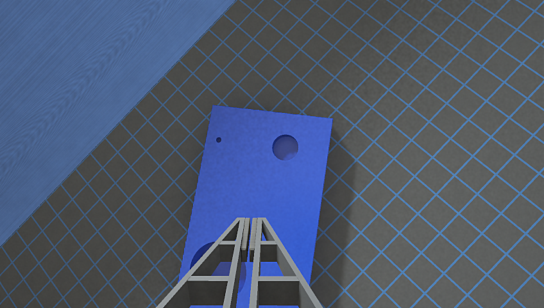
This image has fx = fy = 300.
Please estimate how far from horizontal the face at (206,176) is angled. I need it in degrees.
0
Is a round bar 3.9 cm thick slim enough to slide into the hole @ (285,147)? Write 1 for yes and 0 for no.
0
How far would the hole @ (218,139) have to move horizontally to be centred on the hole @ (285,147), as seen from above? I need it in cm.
5.6
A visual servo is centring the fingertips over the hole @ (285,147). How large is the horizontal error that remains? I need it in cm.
5.2
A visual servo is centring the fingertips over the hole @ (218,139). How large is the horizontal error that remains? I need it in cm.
7.8
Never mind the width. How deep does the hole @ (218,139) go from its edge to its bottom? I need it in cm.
0.5
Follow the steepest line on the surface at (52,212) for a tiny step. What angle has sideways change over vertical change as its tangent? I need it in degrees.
90
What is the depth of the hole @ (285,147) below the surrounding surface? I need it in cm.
0.8
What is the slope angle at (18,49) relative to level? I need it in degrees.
90
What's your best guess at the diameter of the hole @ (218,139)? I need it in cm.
0.5
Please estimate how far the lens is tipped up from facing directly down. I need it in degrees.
13
